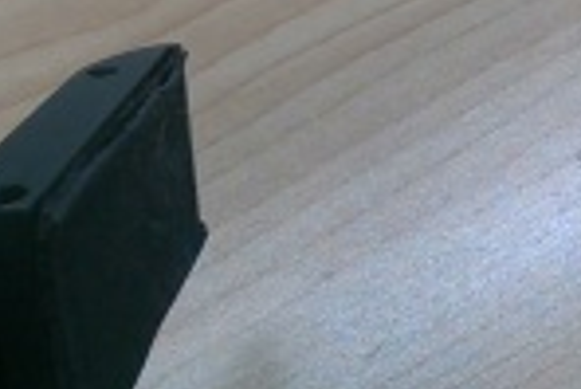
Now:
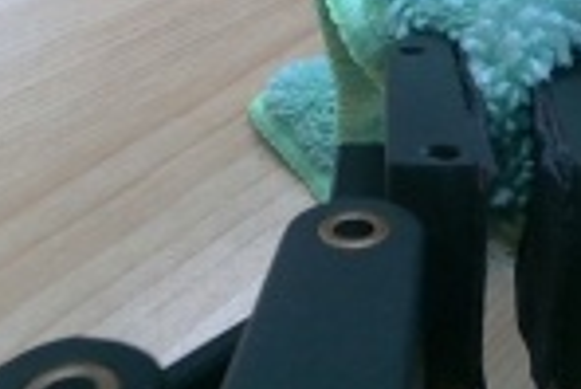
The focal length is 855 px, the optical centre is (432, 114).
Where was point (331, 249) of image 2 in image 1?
on the gripper
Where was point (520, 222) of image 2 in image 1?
on the gripper
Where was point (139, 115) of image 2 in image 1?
out of view
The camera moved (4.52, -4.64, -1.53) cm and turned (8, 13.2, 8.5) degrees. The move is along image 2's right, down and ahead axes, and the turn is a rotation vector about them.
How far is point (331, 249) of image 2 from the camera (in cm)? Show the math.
Match in image 1: it moves with the camera, so can't triangulate
Depth by eye ≈ 7.3 cm
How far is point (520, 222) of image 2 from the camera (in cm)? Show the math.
Match in image 1: it moves with the camera, so can't triangulate
Depth by eye ≈ 9.9 cm
